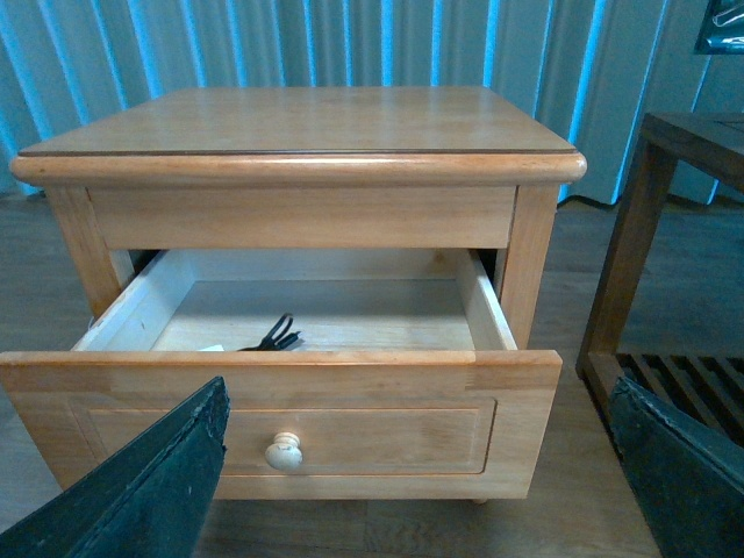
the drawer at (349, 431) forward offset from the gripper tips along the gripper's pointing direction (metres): 0.156
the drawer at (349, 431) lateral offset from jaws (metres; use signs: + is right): -0.025
